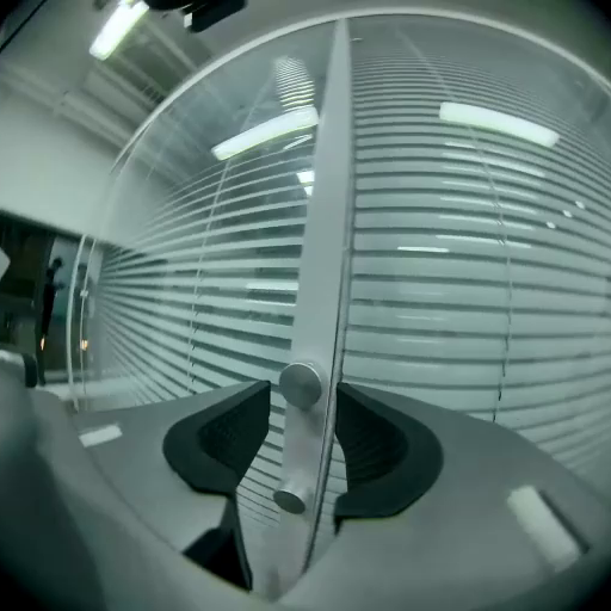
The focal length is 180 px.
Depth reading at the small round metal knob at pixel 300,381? Roughly 10.7cm.
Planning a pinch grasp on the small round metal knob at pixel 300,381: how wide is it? About 2.6cm.
